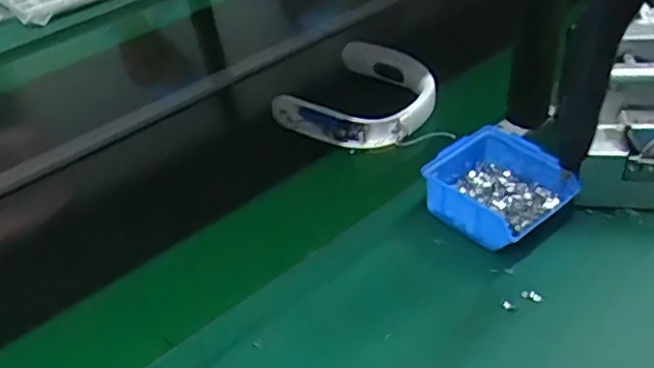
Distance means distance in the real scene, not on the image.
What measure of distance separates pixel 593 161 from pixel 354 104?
526mm

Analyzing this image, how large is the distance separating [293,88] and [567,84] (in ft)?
2.015

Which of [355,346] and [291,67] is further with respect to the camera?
[291,67]

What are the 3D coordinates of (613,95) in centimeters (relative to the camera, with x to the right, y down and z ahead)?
(35.7, -11.0, 77.4)

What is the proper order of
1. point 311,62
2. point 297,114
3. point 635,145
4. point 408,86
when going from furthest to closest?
1. point 311,62
2. point 408,86
3. point 297,114
4. point 635,145

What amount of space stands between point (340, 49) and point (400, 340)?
22.61 inches

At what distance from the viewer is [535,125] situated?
1.006 meters

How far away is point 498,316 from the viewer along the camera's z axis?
0.648 m

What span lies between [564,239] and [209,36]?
119.2 centimetres

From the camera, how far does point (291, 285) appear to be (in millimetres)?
692

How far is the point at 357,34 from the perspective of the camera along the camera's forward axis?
1.189 metres

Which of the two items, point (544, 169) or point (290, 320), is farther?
point (544, 169)

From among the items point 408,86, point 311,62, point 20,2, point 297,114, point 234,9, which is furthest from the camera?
point 234,9

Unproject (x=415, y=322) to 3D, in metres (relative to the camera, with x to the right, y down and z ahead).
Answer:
(0.095, 0.148, 0.666)

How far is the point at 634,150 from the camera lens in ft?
2.390

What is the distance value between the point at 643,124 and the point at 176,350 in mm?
594

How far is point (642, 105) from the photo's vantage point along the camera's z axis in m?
0.789

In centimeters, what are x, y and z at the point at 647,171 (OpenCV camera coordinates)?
(38.0, -1.5, 73.7)

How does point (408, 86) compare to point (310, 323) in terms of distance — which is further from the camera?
point (408, 86)

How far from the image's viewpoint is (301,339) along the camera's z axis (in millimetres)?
675

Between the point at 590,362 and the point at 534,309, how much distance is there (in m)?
0.073

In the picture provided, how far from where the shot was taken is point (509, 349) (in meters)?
0.626

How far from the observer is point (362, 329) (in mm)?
674
